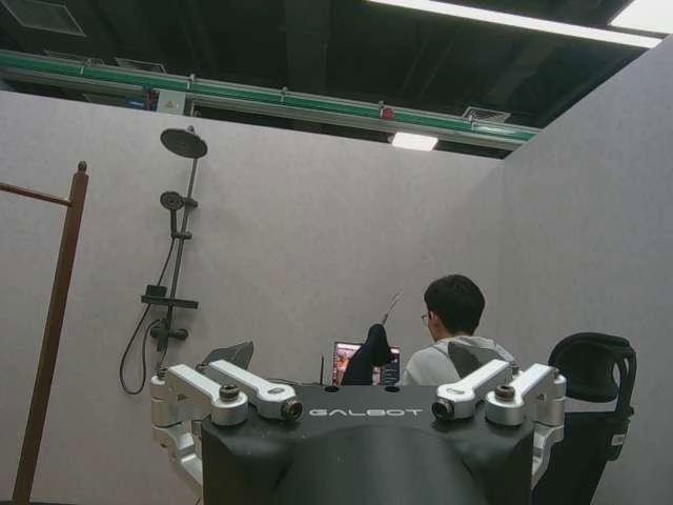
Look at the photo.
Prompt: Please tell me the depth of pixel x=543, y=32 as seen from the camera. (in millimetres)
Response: 3464 mm.

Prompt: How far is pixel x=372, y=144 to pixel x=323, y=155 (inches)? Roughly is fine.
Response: 12 in.

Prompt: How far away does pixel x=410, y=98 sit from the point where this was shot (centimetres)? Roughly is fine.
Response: 531 cm.

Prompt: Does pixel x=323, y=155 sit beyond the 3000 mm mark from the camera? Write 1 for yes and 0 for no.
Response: 0

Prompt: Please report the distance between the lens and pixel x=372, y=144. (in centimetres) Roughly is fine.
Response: 244 cm.

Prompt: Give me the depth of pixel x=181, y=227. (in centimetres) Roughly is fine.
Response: 230 cm.

